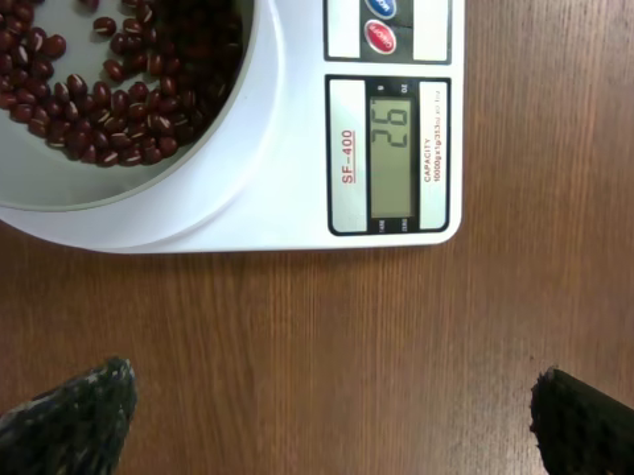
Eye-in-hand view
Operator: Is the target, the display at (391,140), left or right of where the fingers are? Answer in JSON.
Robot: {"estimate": "right"}
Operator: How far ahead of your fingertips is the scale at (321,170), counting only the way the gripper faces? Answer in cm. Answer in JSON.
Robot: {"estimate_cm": 10.8}
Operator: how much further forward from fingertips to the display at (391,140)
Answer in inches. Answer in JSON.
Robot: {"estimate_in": 4.6}
